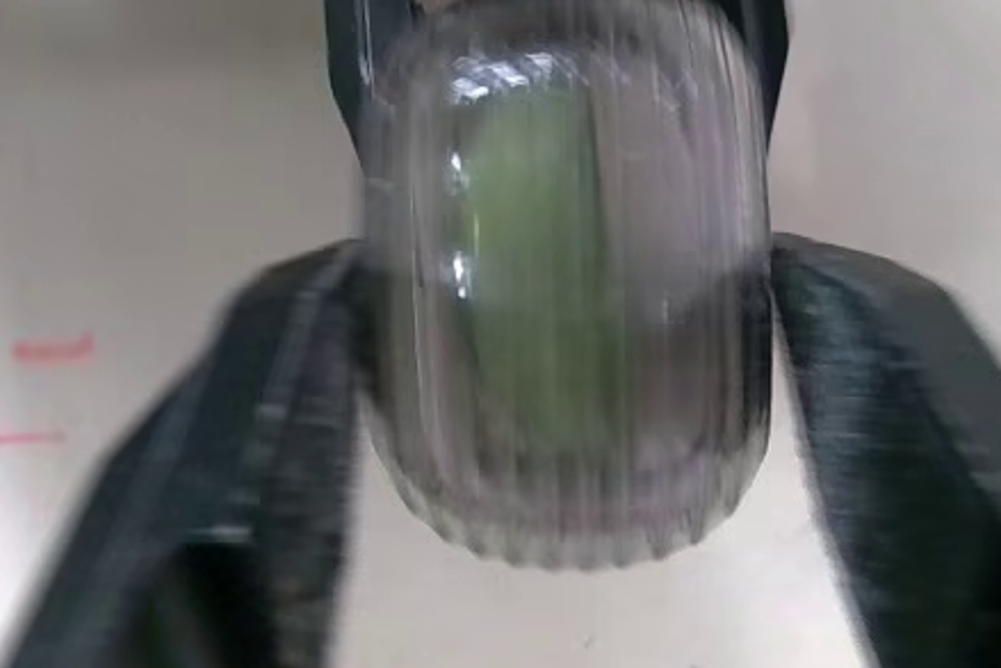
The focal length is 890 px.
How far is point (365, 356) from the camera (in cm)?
9.7
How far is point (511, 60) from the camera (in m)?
0.095
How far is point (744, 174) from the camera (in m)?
0.094
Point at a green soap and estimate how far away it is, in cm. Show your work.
Location: (548, 334)
Endpoints: (510, 92), (563, 455)
Size in the image = √((563 − 510)² + (455 − 92)²) = 367 px
Real size ≈ 3.8 cm
Distance from the camera = focal length × real size ÷ size in the image = 890 × 3.8 ÷ 367 = 9.2 cm
